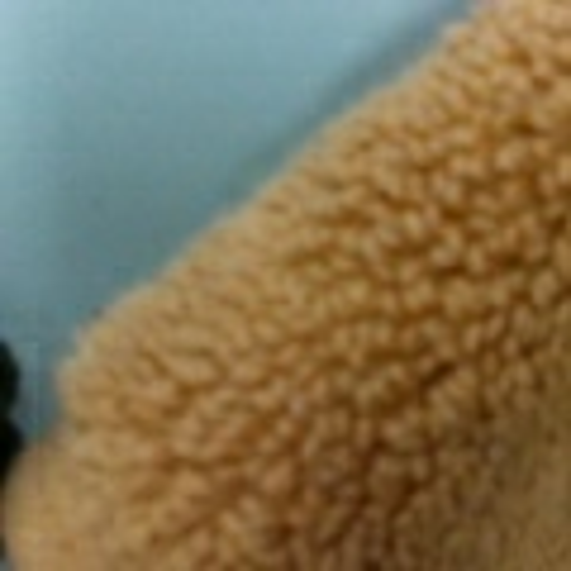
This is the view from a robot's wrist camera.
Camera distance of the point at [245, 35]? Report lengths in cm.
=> I'd say 5.9 centimetres.
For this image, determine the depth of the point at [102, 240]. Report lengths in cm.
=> It's 6.3 centimetres away.
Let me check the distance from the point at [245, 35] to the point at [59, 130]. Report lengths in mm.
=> About 17 millimetres apart.
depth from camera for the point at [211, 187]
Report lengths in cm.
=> 6.2 centimetres from the camera.
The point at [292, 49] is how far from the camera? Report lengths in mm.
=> The depth is 60 millimetres.
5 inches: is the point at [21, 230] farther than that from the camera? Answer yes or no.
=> no
